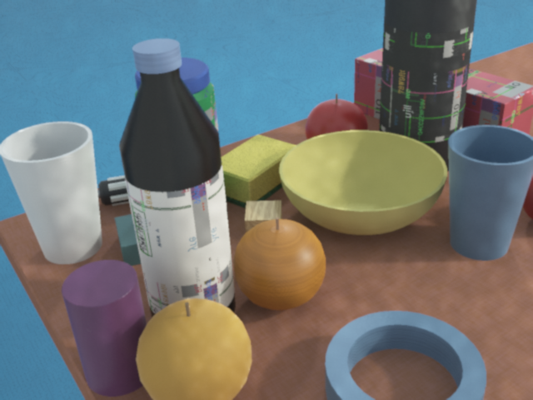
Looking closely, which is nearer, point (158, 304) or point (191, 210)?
point (191, 210)

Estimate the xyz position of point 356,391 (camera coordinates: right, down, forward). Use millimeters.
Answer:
(58, 123, 420)

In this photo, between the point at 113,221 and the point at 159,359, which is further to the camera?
the point at 113,221

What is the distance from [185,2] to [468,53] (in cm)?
336.6

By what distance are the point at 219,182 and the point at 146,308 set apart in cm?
14.3

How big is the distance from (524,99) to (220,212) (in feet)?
1.319

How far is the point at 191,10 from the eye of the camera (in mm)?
3644

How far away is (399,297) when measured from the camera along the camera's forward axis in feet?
1.741

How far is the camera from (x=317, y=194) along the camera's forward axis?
659 millimetres

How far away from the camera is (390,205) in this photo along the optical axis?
642mm

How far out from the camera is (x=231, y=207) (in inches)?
26.05

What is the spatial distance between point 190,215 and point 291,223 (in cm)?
9.7

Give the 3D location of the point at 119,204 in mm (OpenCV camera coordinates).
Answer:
(-152, 5, 674)

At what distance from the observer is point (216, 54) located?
9.815 ft

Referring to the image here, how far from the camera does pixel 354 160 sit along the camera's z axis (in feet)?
2.244

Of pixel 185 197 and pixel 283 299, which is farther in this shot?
pixel 283 299

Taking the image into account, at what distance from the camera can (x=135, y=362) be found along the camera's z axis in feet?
1.476
